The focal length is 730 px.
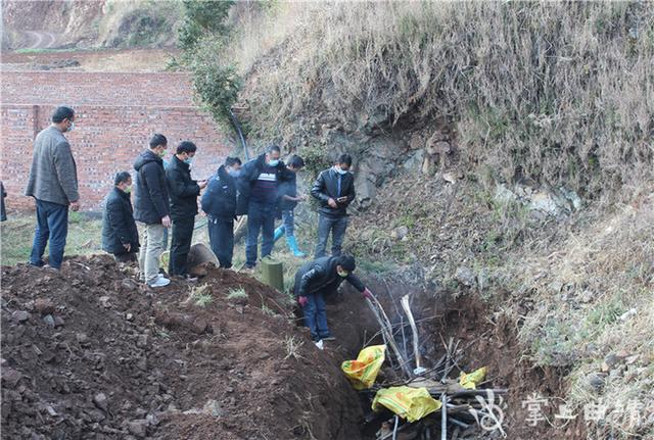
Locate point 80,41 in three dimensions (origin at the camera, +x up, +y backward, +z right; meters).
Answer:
(7.23, -29.41, -9.97)

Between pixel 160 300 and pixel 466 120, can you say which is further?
pixel 466 120

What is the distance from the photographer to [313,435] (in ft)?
20.9

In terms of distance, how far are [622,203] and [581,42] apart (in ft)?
9.56

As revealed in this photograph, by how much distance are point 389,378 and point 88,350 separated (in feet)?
12.5

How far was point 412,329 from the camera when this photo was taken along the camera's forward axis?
902 centimetres

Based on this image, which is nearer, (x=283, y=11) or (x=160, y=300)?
(x=160, y=300)

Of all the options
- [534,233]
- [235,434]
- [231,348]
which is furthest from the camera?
[534,233]

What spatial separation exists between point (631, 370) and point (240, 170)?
5.52 metres

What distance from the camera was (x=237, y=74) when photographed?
13.7 m

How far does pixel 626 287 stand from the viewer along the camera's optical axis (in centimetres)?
759

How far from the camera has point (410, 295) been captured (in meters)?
9.73

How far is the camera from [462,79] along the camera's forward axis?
11.4 meters

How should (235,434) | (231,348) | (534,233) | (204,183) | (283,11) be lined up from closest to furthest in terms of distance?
(235,434)
(231,348)
(204,183)
(534,233)
(283,11)

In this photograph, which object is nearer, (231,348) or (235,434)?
(235,434)

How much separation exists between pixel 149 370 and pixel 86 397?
2.76 ft

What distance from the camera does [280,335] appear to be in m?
7.54

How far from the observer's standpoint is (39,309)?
5.91 meters

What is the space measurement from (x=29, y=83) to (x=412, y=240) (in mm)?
13014

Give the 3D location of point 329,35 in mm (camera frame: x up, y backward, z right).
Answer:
(3183, -12523, 44)

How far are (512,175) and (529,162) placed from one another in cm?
30

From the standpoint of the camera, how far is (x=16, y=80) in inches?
763

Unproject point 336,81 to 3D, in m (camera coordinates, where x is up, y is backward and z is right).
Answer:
(2.30, -12.07, 0.16)
